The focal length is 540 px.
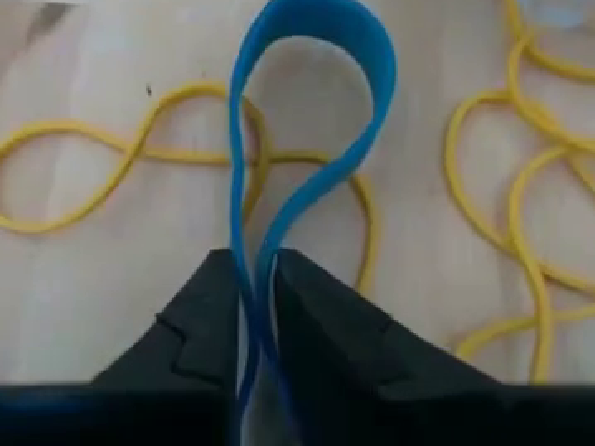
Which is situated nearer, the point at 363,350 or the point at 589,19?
the point at 363,350

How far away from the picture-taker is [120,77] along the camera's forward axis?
0.395 ft

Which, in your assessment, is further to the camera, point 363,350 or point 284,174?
point 284,174

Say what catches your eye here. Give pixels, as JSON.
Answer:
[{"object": "yellow band", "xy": [80, 168]}, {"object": "broad blue band", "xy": [312, 45]}]

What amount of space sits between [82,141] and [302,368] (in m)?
0.070

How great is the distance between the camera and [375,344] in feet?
0.237

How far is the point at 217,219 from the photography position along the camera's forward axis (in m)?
0.117

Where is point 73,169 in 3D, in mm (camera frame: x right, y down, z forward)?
(-50, -12, 114)

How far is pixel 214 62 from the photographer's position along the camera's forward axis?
125 mm

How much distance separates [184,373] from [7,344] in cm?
6.4

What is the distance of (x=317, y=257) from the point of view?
11.8cm

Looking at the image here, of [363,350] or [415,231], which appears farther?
[415,231]

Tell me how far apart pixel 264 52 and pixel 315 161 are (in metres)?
0.030

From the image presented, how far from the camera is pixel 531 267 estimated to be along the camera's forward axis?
122 millimetres

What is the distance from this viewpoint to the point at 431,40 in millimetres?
134

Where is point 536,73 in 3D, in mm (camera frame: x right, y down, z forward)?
(56, -36, 136)

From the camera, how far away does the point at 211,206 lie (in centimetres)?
11.7

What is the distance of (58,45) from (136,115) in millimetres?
27
